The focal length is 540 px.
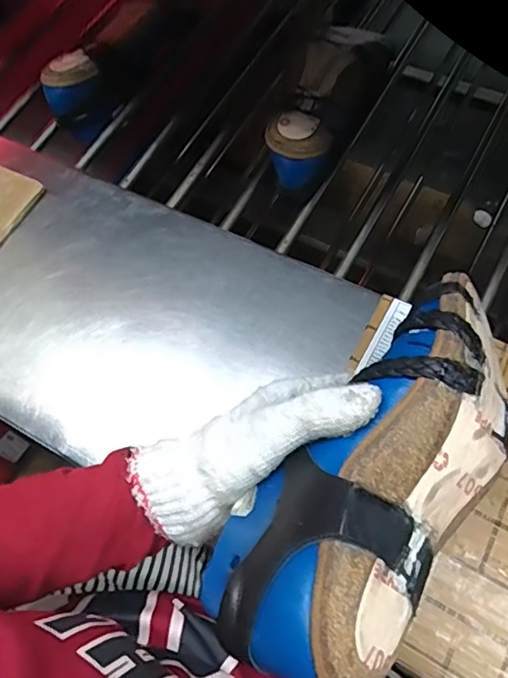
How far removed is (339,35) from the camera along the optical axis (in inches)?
22.22

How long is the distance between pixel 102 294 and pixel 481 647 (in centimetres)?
38.3

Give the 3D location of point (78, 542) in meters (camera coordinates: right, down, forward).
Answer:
(-0.098, 0.114, 0.301)

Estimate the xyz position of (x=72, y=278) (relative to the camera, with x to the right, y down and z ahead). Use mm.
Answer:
(-163, -54, 482)

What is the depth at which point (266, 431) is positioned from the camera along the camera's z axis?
270mm

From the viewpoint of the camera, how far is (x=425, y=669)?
1.089ft

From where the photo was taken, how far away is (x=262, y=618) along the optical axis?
0.717 feet

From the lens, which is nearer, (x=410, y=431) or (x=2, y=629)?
(x=2, y=629)

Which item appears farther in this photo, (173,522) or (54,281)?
(54,281)

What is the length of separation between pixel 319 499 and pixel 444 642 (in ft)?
0.569

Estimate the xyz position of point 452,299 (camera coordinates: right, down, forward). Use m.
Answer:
(0.106, -0.021, 0.287)

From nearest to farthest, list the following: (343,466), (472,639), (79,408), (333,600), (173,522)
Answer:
(333,600) < (343,466) < (173,522) < (472,639) < (79,408)

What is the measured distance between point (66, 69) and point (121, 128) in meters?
0.086

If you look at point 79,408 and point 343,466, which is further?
point 79,408

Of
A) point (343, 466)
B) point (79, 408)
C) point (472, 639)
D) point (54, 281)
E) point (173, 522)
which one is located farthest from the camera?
point (54, 281)

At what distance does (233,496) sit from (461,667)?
0.612ft

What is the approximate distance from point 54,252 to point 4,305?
0.214 ft

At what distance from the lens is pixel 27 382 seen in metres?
0.442

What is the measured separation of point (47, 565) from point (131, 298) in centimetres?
22.9

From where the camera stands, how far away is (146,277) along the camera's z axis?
1.561 ft

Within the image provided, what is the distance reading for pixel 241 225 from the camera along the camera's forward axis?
0.836m

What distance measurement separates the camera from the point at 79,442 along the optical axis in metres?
0.419

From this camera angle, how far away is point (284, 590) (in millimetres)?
219
